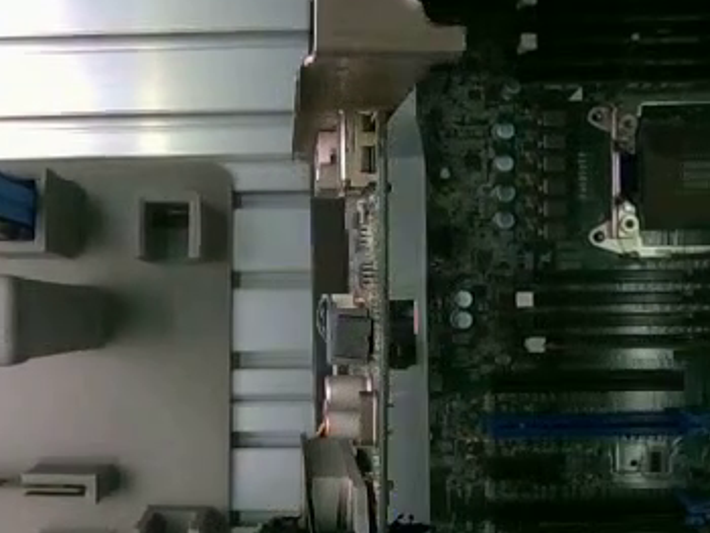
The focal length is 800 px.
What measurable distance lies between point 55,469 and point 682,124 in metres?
0.338

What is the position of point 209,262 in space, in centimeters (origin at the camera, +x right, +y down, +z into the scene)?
(-7.1, -0.2, 39.0)

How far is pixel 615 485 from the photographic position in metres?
0.379

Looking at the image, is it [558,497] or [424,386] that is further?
[558,497]

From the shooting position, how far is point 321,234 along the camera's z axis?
0.380 meters

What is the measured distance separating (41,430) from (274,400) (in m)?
0.116

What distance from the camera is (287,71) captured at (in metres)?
0.399

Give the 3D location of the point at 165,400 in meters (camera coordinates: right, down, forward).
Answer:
(-0.093, 0.066, 0.385)

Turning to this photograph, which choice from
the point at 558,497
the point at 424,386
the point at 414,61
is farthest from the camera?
the point at 558,497

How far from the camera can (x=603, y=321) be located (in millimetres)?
381

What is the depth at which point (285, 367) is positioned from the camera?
0.394m

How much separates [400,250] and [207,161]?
0.194 metres

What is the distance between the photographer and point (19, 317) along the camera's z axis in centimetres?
25.1

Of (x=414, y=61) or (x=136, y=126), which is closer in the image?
(x=414, y=61)

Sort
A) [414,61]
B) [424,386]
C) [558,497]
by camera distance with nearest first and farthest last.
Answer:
[414,61] → [424,386] → [558,497]

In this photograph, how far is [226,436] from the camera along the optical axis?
38.5cm

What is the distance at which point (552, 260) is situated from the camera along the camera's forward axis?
381 mm

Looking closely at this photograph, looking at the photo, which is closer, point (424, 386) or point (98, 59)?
point (424, 386)

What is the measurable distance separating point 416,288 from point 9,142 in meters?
0.261

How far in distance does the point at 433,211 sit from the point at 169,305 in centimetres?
13.5

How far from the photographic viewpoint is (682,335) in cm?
38.3

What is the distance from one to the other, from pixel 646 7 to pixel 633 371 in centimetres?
17.0

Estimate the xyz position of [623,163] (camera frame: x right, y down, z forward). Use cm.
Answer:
(12.4, -4.7, 38.3)
